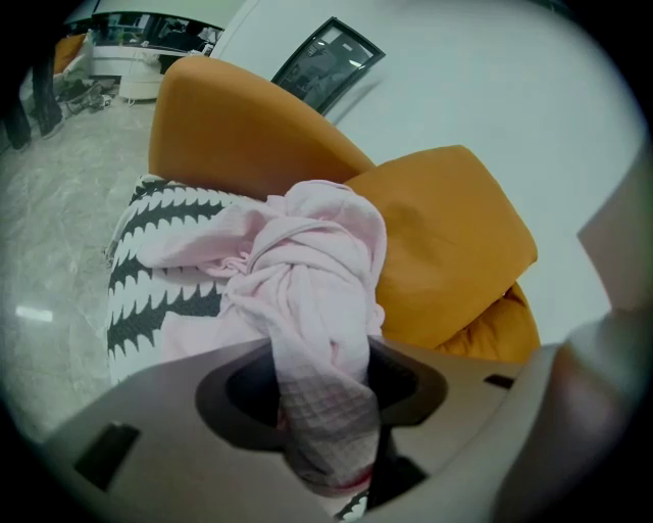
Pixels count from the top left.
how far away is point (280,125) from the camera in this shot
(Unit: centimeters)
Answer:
17.1
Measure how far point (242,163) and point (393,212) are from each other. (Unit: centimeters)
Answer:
24.7
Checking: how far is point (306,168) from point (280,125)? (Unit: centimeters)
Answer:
8.5
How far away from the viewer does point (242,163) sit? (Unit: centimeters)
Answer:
20.1
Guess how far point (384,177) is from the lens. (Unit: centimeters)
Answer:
22.9
